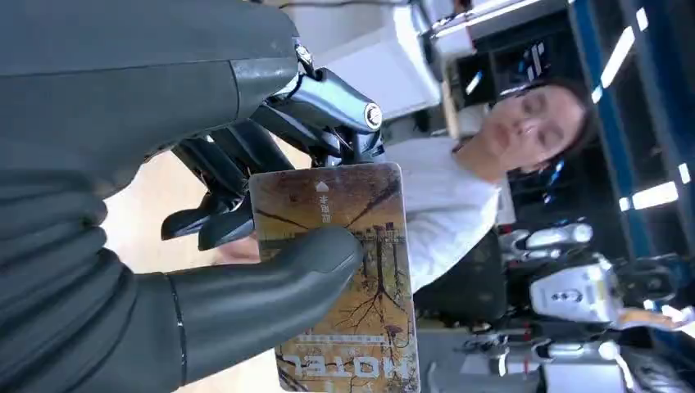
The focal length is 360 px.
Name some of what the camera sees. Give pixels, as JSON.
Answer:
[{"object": "card", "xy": [361, 328]}]

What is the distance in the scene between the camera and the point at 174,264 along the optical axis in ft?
1.341
